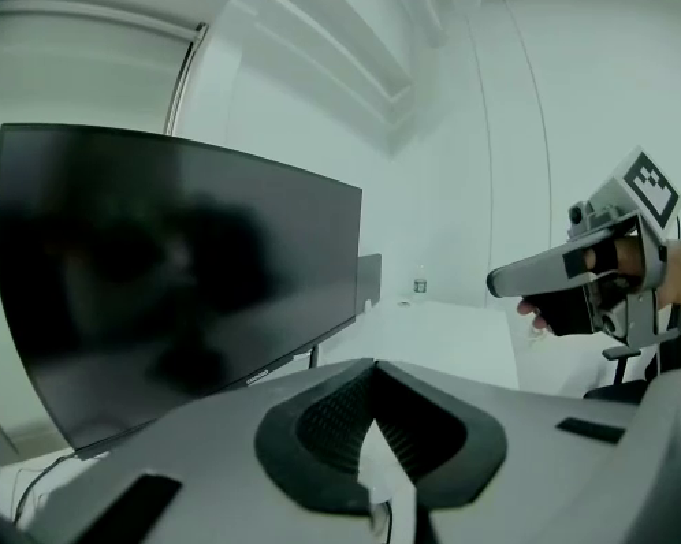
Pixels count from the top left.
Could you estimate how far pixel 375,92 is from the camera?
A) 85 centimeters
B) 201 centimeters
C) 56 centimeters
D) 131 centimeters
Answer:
A) 85 centimeters
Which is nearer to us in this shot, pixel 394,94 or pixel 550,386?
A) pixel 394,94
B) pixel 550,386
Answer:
B) pixel 550,386
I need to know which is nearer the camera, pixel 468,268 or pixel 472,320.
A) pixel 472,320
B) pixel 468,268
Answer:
A) pixel 472,320
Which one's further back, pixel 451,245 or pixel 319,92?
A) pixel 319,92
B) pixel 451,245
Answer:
B) pixel 451,245
